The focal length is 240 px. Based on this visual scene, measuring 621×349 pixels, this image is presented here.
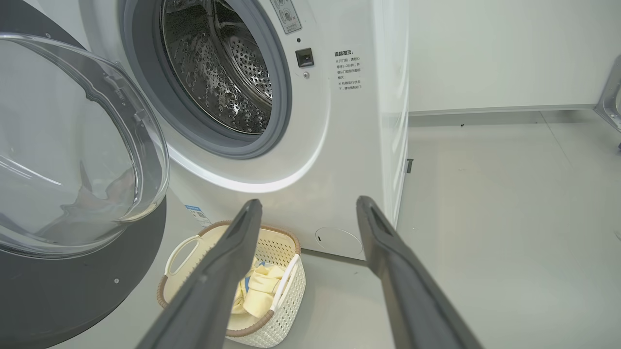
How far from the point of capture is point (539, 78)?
2.314 feet

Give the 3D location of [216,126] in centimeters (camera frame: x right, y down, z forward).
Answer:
(-20.3, -10.2, 52.7)

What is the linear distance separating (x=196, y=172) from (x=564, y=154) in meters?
1.002

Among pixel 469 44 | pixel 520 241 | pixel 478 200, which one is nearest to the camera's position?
pixel 520 241

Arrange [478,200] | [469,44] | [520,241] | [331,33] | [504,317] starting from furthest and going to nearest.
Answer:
[469,44]
[478,200]
[520,241]
[504,317]
[331,33]

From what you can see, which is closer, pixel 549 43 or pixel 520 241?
pixel 520 241

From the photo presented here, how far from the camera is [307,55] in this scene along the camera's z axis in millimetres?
306

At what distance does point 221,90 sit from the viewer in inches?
25.91

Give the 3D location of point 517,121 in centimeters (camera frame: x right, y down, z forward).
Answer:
(73.6, -18.3, 83.4)

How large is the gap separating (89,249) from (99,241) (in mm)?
15

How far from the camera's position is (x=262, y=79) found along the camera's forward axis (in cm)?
70.4

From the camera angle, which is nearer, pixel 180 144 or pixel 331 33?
pixel 331 33

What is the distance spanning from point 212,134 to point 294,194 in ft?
0.726

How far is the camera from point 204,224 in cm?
72.6

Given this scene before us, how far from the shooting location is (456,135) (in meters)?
0.854

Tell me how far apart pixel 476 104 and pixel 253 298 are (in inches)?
35.16

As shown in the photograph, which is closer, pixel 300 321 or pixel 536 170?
pixel 300 321

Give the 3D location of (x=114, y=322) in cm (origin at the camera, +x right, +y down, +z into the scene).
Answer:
(-50.2, 38.4, 59.7)

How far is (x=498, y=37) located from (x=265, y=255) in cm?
88.9

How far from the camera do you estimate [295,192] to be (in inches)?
18.24

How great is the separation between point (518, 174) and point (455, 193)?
18.6 cm

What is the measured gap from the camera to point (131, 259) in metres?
0.350

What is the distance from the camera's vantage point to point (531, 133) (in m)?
0.765
